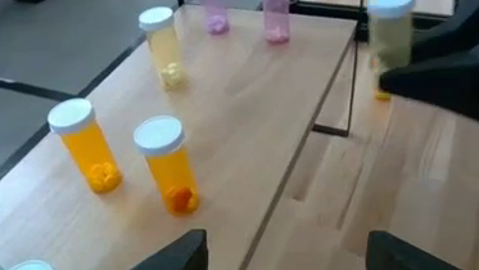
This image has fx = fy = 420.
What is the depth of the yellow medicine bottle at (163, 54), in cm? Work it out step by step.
Real size ≈ 6.5 cm
Edges: (153, 8), (171, 89)
Size in pixels = √((171 − 153)² + (89 − 8)²) = 83 px
Depth = focal length × real size ÷ size in pixels = 420 × 6.5 ÷ 83 = 32.9 cm
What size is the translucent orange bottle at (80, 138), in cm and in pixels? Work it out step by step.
Real size ≈ 6.4 cm
Edges: (65, 102), (103, 192)
Size in pixels = √((103 − 65)² + (192 − 102)²) = 98 px
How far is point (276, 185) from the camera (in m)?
0.268
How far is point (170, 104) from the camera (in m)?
0.338
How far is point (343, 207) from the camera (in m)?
0.429
